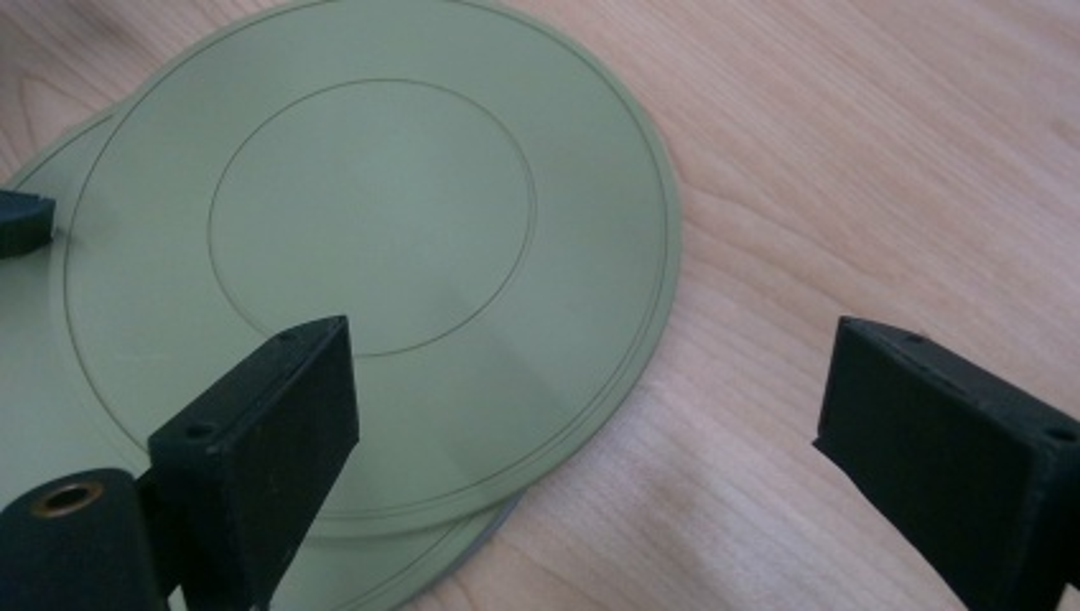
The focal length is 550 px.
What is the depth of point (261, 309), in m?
0.14
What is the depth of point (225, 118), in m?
0.15
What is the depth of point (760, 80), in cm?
18.5
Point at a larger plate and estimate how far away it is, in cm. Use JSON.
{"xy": [383, 164], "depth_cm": 15.2}
